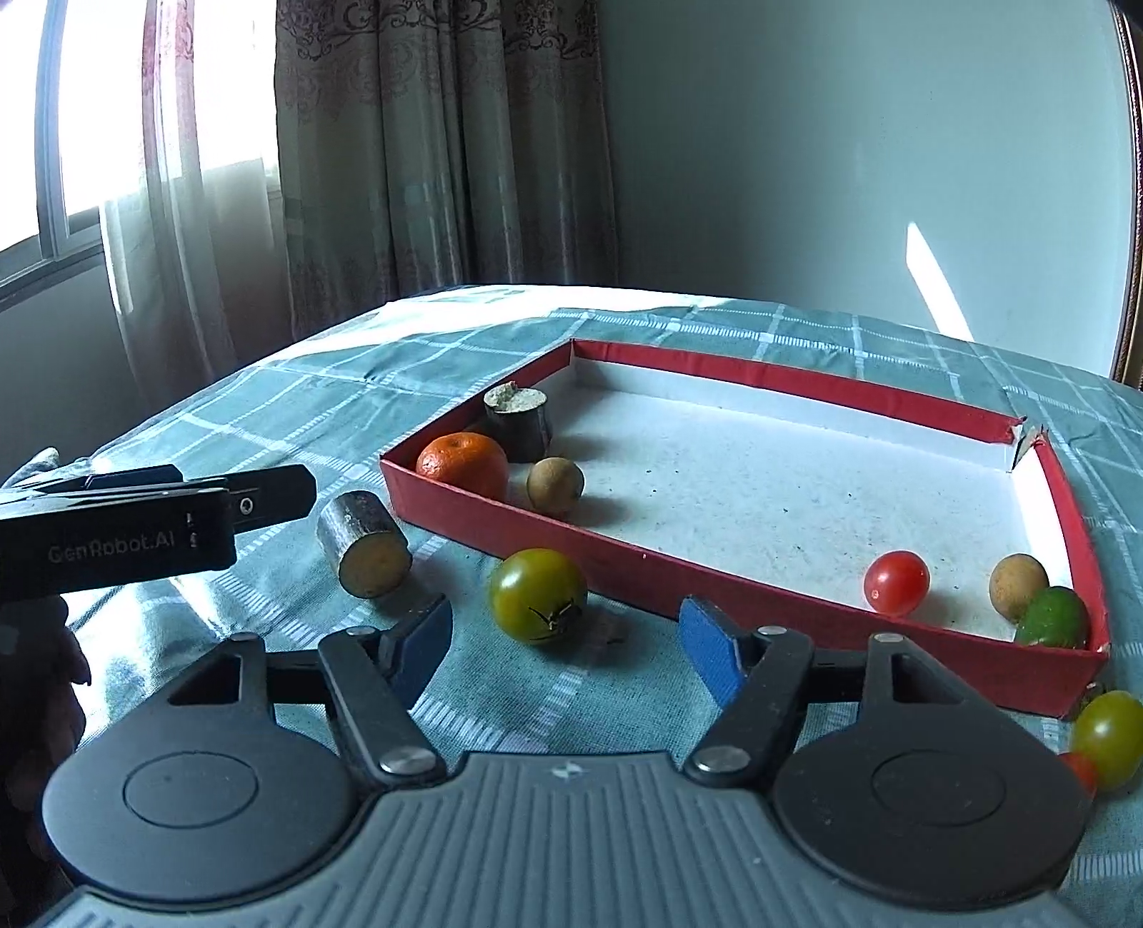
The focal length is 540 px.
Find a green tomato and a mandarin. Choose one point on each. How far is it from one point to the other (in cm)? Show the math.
Green tomato: pixel (537, 597), depth ~ 17.1 cm
Mandarin: pixel (462, 465), depth ~ 23.6 cm
Gap across the image ~ 5.8 cm
Depth gap = 23.6 - 17.1 = 6.5 cm
Distance = sqrt(gap across the image**2 + depth gap**2) = sqrt(5.8**2 + 6.5**2) = 8.7 cm
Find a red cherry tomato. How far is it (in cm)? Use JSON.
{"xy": [896, 582], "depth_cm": 16.6}
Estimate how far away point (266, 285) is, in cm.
79.5
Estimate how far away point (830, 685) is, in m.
0.08
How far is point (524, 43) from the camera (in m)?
0.93
